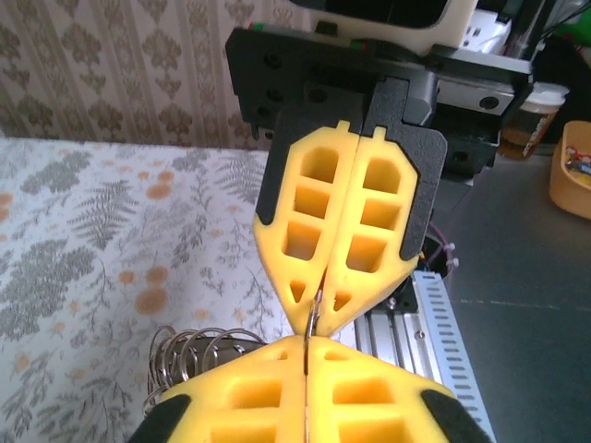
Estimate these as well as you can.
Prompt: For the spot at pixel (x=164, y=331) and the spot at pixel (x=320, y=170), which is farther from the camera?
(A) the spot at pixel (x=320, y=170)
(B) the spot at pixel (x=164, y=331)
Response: (B)

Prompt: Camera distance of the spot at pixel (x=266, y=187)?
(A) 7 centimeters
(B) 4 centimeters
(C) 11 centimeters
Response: (C)

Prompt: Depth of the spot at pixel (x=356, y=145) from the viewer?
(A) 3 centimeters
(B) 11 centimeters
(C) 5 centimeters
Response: (B)

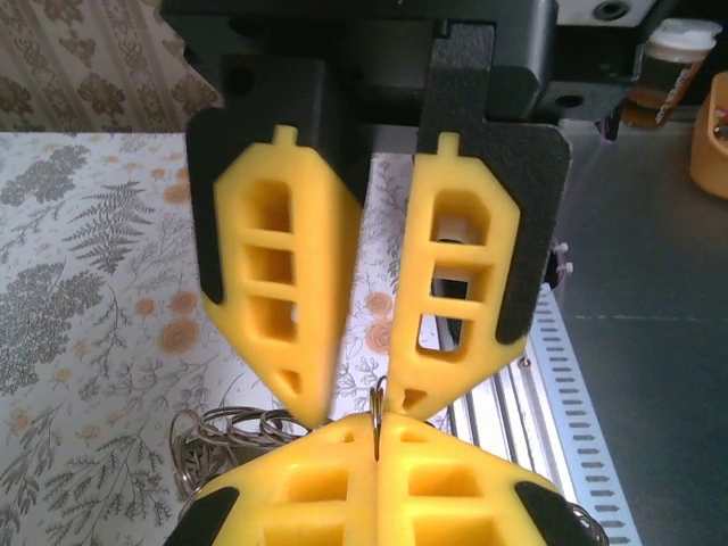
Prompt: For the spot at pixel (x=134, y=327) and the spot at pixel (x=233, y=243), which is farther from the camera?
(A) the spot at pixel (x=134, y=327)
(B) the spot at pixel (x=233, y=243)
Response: (A)

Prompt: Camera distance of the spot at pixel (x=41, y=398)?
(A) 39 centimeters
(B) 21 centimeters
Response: (A)

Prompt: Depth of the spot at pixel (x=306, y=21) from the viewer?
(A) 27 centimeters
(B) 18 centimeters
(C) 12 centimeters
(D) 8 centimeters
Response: (D)

